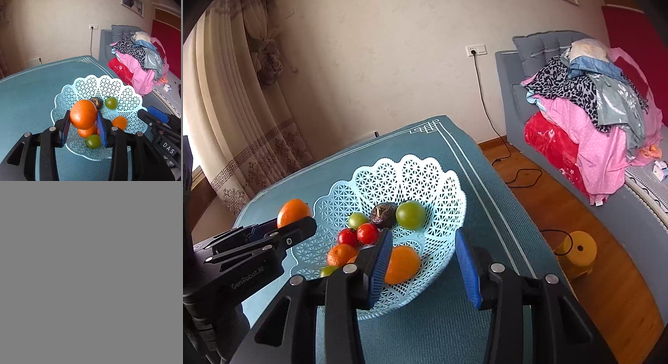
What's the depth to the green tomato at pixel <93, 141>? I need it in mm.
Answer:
133 millimeters
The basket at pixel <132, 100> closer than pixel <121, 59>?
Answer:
yep
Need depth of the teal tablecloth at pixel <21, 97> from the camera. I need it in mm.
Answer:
229 millimeters
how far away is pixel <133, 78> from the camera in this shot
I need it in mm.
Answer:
1096 millimeters
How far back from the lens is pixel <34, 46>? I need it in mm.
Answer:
936 millimeters
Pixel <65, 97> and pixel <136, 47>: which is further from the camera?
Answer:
pixel <136, 47>
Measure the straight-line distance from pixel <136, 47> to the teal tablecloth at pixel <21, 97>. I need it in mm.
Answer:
1387 millimeters
